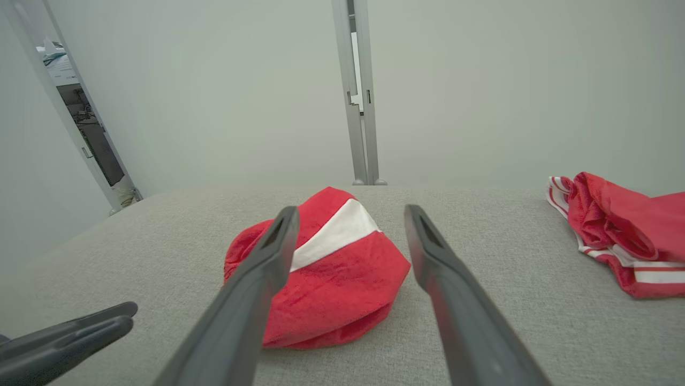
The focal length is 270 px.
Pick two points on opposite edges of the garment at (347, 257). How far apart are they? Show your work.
Real size ≈ 12.1 cm
Endpoints: (323, 346), (362, 206)
Size in the image = √((362 − 323)² + (346 − 206)²) = 145 px
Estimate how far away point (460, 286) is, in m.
0.070
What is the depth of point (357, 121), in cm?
75.7
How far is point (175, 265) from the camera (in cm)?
34.7
